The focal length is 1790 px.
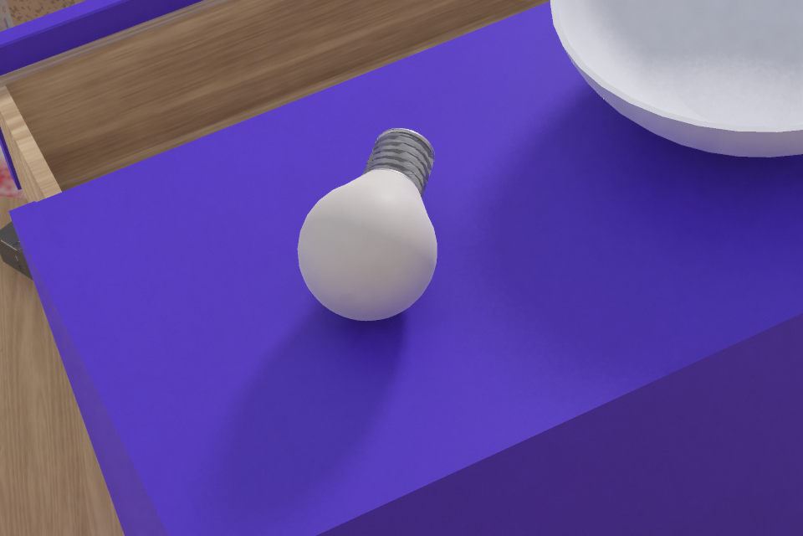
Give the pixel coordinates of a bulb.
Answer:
(374,234)

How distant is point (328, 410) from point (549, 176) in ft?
0.488

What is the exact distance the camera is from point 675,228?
71.7cm

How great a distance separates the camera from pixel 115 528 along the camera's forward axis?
105.2 centimetres

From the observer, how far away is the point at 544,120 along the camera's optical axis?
77.0 centimetres

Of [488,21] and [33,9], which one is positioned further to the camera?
[33,9]

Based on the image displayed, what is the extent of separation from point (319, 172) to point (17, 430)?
1.409 feet

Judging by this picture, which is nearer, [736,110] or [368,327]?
[368,327]

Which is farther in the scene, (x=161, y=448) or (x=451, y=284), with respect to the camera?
(x=451, y=284)

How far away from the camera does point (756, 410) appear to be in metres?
0.708

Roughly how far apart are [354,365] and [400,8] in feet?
1.068

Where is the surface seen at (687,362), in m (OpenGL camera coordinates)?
(0.107, -0.035, -0.668)

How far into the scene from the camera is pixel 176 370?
69.1 centimetres

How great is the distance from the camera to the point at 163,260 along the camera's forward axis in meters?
0.734

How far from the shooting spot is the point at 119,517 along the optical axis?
0.908 meters

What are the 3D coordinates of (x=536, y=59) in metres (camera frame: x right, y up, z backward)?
(0.060, 0.093, -0.799)

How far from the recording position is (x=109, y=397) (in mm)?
684

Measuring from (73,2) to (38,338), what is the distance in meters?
0.221
